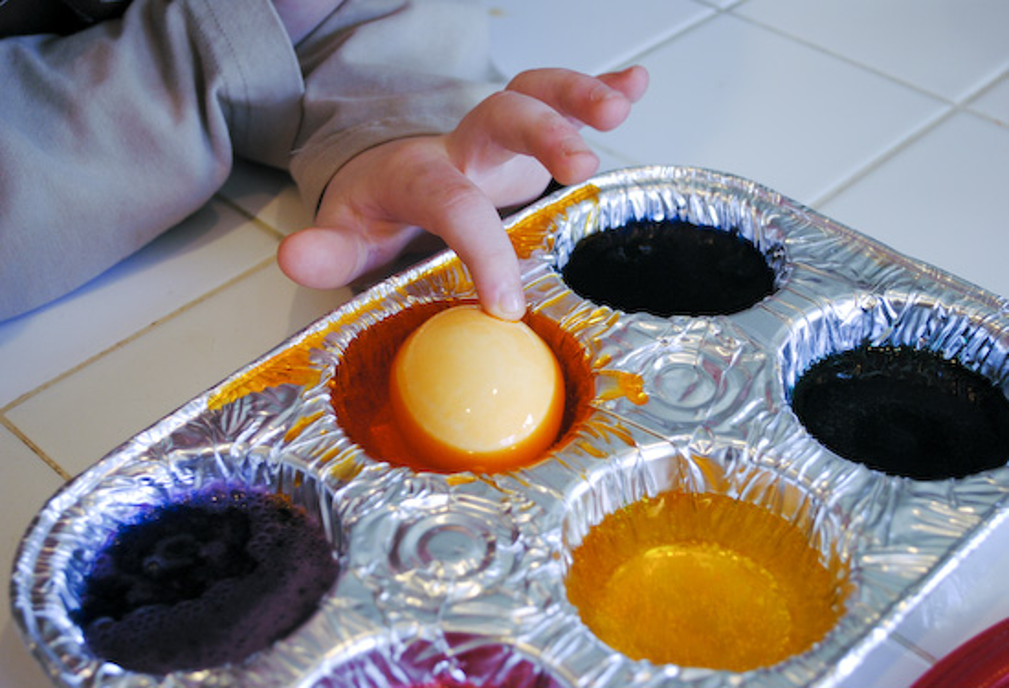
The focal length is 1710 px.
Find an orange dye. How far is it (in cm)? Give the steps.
Position in the image: (703, 584)
Opposite edges: (571, 569), (842, 599)
Span in the image = √((842 - 571)² + (599 - 569)²) = 273 px
Real span ≈ 6.6 cm
Distance = focal length × real span / span in the image = 1710 × 6.6 / 273 = 41.3 cm
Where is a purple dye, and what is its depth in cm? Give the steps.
Position in the image: (204, 582)
Opposite edges: (79, 624), (325, 540)
Span in the image = √((325 - 79)² + (624 - 540)²) = 260 px
Real span ≈ 6.0 cm
Distance = focal length × real span / span in the image = 1710 × 6.0 / 260 = 39.5 cm
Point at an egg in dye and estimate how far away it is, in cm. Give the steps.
Position in the image: (476, 391)
Opposite edges: (393, 362), (560, 421)
Span in the image = √((560 - 393)² + (421 - 362)²) = 177 px
Real span ≈ 4.4 cm
Distance = focal length × real span / span in the image = 1710 × 4.4 / 177 = 42.5 cm
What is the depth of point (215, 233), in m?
0.546
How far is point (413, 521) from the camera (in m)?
0.402
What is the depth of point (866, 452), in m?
0.433
